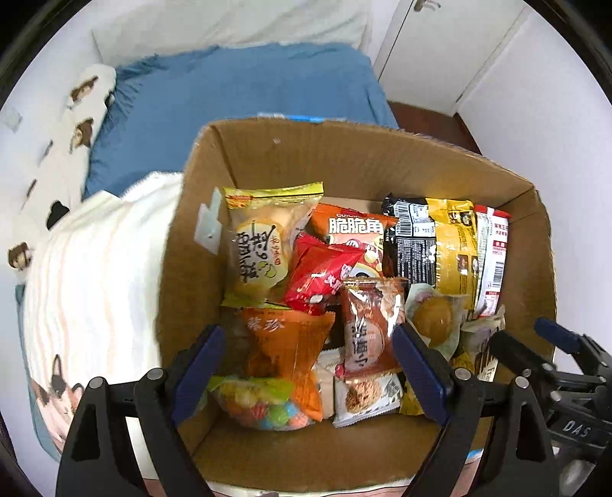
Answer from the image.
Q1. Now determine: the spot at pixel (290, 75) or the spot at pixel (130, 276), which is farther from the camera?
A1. spot at pixel (290, 75)

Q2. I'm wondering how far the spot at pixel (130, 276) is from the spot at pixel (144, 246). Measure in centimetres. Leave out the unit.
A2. 3.7

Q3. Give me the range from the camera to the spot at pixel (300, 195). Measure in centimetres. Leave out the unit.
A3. 19.2

